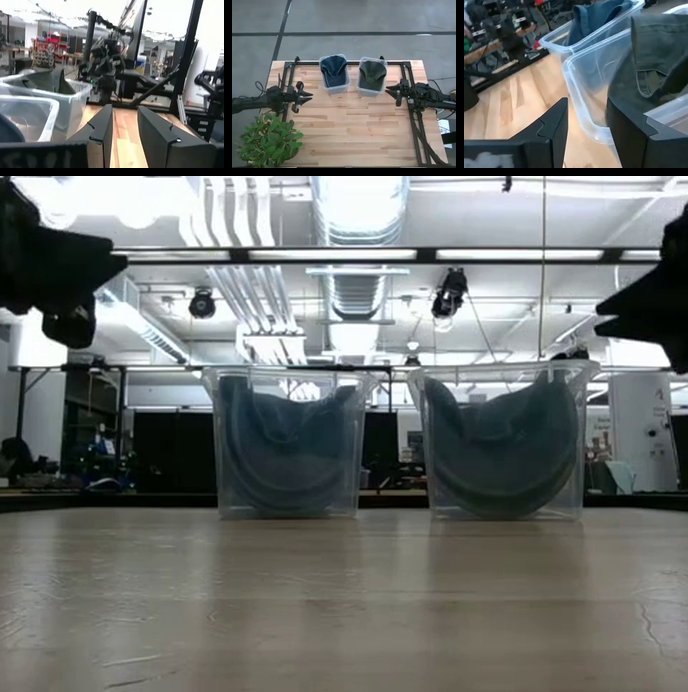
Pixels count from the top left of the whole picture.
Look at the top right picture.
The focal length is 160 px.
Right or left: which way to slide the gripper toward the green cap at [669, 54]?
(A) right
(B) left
A

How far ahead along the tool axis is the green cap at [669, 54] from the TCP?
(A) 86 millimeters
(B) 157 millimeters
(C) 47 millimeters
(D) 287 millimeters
B

